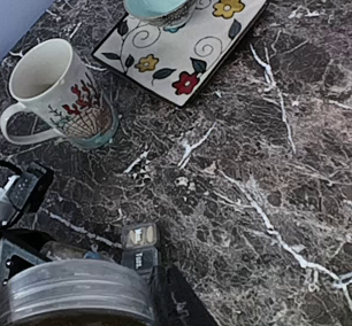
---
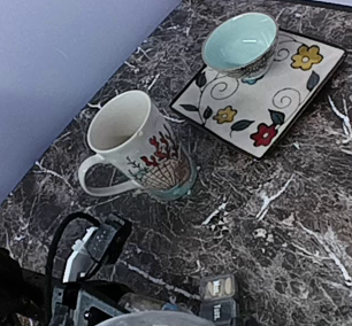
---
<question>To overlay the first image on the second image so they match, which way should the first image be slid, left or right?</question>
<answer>right</answer>
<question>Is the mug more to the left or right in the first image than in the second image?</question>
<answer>left</answer>
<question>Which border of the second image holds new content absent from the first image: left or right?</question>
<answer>left</answer>
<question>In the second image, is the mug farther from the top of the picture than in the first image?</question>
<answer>yes</answer>
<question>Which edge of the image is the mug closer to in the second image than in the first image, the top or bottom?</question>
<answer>bottom</answer>
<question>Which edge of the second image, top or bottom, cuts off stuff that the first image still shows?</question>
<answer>bottom</answer>
